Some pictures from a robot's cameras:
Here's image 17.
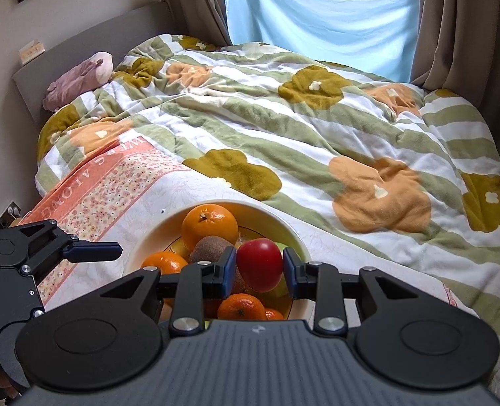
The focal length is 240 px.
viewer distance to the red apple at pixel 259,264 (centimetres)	13.5
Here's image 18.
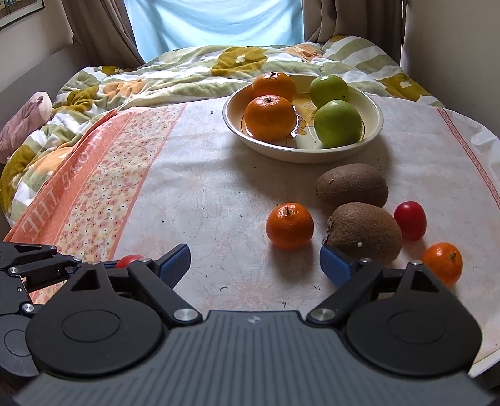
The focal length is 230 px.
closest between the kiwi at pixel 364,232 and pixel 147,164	kiwi at pixel 364,232
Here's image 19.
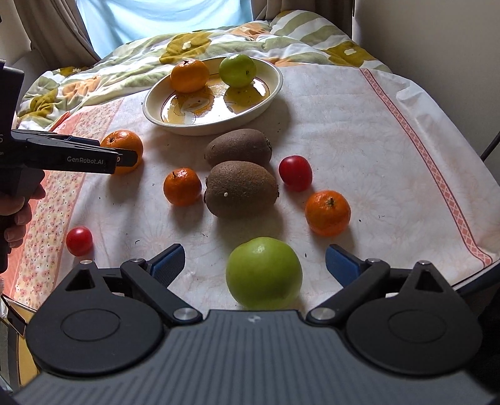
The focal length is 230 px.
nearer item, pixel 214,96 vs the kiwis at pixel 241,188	kiwis at pixel 241,188
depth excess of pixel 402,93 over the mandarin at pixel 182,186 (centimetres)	9.4
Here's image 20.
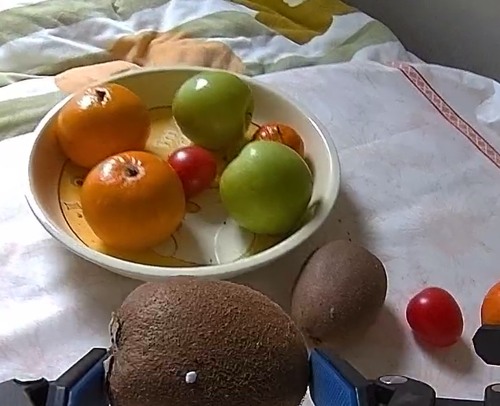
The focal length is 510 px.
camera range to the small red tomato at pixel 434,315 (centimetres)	26.6
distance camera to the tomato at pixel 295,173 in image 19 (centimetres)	21.0
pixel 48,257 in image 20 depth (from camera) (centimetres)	29.0
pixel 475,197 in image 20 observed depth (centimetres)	37.2
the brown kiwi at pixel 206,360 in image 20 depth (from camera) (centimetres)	12.3
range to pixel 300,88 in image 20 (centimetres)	44.4
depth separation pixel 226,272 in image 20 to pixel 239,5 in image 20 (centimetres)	66.9
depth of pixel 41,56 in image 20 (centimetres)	75.3
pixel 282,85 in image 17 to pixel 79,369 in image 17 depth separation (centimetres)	81.5
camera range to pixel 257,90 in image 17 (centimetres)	84.9
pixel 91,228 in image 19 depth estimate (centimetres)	21.9
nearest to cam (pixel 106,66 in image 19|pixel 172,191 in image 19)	pixel 172,191 in image 19
